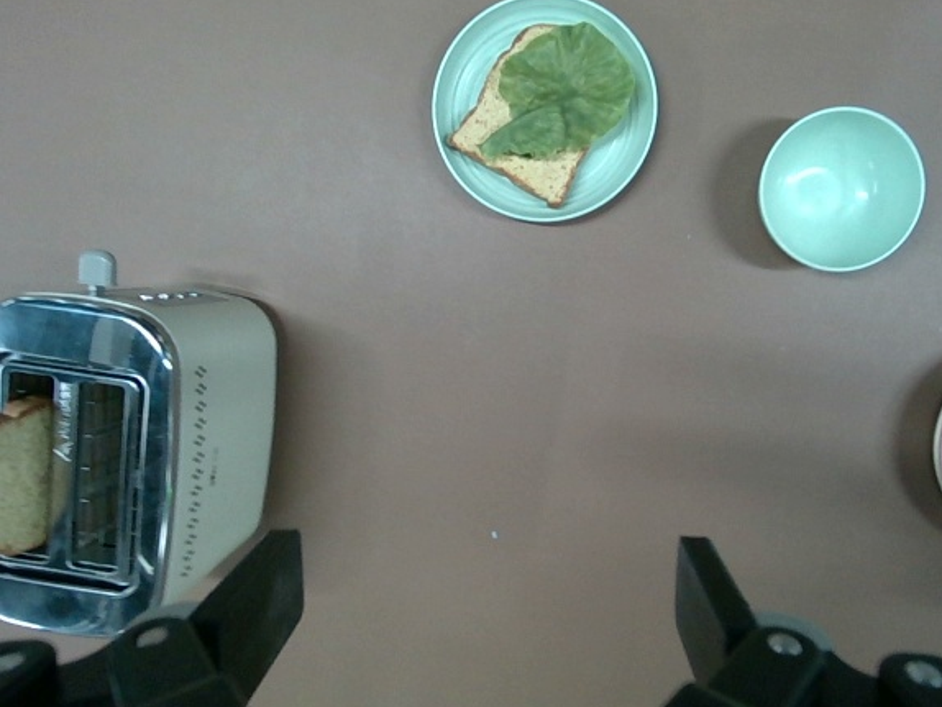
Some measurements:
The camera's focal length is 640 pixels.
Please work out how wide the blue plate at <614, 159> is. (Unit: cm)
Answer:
19.6cm.
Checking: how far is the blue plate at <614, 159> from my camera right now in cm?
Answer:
57.0cm.
